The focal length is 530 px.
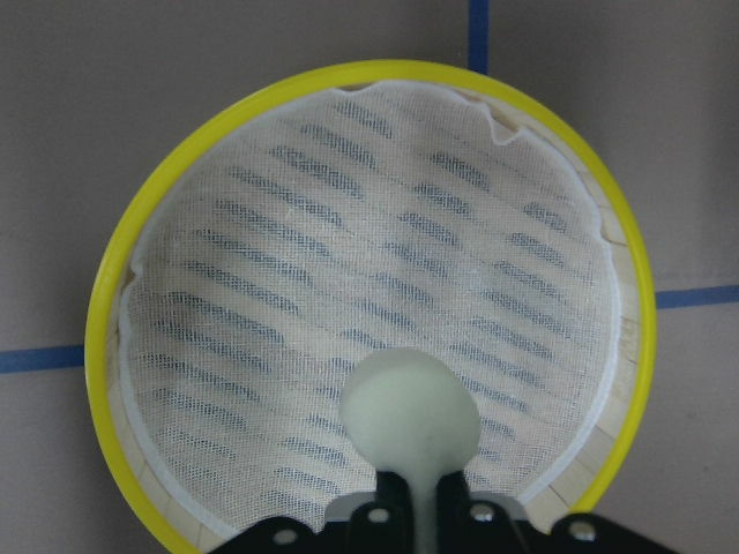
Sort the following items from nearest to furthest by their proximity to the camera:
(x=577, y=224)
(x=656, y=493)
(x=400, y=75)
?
(x=400, y=75) → (x=577, y=224) → (x=656, y=493)

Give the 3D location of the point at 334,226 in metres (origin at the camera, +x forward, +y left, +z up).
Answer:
(0.226, 0.017, 0.021)

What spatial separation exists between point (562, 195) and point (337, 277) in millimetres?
102

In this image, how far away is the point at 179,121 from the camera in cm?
22.7

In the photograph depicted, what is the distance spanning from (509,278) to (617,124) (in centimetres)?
10.3

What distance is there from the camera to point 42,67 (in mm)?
214

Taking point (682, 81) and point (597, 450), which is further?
point (682, 81)

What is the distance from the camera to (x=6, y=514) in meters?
0.243

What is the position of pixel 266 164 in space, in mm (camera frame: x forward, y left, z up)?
(213, 43, 45)

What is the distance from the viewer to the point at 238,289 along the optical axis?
0.731 ft

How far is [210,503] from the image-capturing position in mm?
221

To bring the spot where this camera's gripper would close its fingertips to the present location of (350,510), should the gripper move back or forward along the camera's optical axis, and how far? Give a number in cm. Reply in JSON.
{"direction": "back", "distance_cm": 3.5}

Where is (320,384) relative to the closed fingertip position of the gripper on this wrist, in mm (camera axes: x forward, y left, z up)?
(76, 36, 10)

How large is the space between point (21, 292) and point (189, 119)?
10.3 centimetres

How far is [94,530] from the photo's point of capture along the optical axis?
252 millimetres

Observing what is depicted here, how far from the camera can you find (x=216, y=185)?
21.0 cm

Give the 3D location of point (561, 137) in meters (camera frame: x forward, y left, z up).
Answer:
(0.202, -0.071, 0.052)

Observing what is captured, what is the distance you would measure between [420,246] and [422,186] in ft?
0.086

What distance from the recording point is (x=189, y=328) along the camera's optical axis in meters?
0.219

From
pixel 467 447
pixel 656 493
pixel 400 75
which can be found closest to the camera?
pixel 467 447

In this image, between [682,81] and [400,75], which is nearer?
[400,75]

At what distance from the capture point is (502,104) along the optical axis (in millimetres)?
198

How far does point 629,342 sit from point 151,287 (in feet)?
0.654

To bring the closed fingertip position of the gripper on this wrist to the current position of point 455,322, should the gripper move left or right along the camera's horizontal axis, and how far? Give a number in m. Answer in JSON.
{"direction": "right", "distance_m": 0.025}

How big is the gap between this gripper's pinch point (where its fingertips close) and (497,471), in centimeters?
11.0

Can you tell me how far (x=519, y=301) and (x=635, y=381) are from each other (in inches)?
2.31
